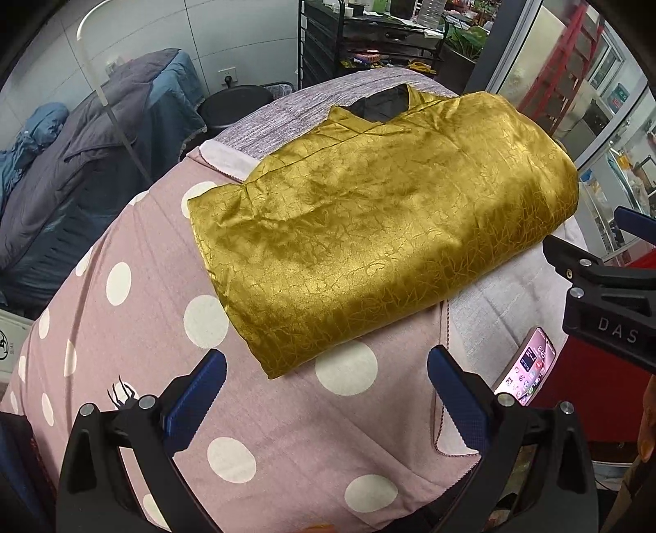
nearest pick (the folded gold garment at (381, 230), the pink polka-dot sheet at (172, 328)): the folded gold garment
